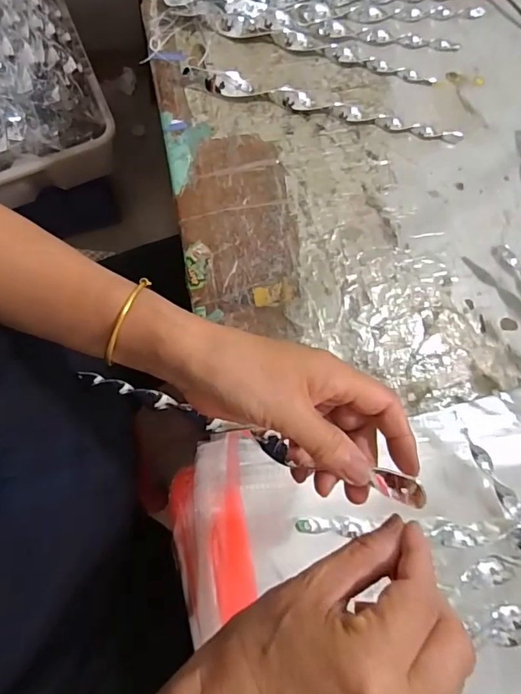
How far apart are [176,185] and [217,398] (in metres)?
0.262

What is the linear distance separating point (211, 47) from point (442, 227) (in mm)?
307

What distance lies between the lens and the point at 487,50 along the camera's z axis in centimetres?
48.8

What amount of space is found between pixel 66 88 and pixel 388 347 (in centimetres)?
59.3

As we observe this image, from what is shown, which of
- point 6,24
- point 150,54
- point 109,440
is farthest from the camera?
point 6,24

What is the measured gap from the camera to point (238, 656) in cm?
24.4

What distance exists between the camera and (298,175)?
457mm

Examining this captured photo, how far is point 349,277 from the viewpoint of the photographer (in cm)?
45.3

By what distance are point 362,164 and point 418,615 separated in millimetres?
379

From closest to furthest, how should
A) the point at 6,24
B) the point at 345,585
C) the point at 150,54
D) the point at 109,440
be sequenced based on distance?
the point at 345,585
the point at 109,440
the point at 150,54
the point at 6,24

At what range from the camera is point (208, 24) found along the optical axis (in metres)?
0.449

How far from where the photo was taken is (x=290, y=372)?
0.265 metres

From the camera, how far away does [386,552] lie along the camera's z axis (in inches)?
10.57

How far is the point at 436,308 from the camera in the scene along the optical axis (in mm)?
461

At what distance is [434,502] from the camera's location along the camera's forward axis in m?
0.425

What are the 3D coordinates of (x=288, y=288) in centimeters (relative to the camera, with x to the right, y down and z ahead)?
(2.5, -5.9, 44.4)

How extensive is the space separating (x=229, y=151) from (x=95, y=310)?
10.01 inches

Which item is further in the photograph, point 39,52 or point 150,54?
point 39,52

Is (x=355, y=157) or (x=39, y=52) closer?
(x=355, y=157)

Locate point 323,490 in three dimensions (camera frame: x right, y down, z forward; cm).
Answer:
(3.5, 8.0, 30.5)

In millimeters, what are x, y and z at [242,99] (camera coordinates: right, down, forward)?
(-18, -259, 449)

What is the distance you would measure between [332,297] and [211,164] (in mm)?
177
